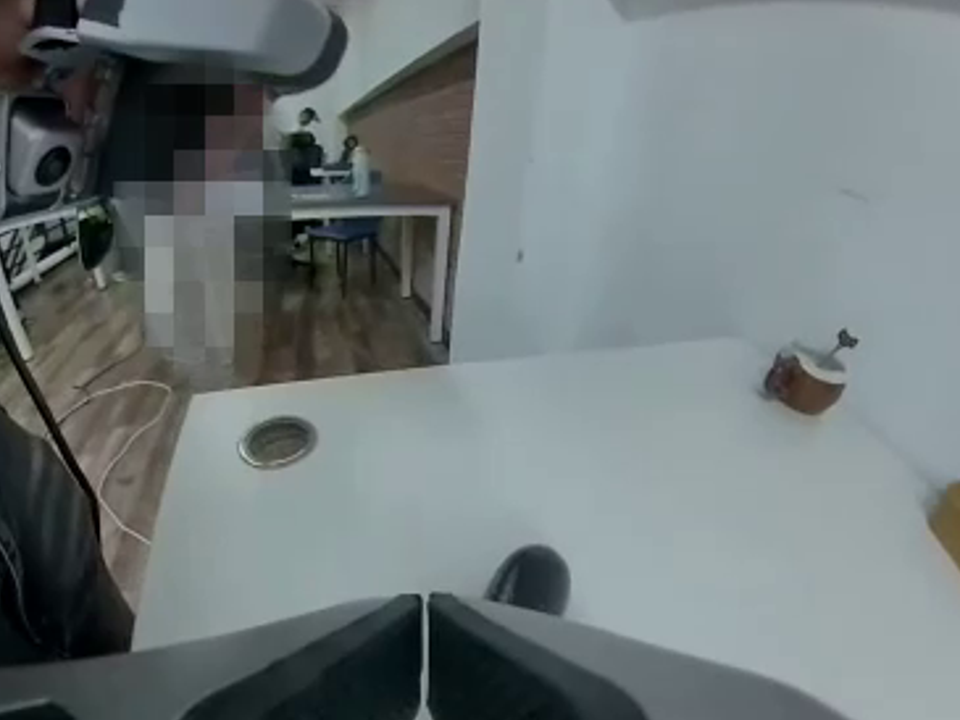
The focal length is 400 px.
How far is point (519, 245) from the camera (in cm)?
97.6
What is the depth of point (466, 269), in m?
1.340
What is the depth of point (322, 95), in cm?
523.7
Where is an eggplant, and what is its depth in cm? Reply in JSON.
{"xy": [527, 582], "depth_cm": 20.1}
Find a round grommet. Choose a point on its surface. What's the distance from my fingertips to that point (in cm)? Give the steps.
Where the fingertips would meet: at (402, 587), depth ≈ 10.7 cm
Round grommet: at (274, 440), depth ≈ 33.6 cm
Forward = object depth - fingertip depth = 33.6 - 10.7 = 22.9 cm
Right of the fingertips ≈ -12.7 cm
Down from the fingertips ≈ -1.8 cm
Total distance = sqrt(forward^2 + right^2 + down^2) = sqrt(22.9^2 + (-12.7)^2 + (-1.8)^2) = 26.2 cm
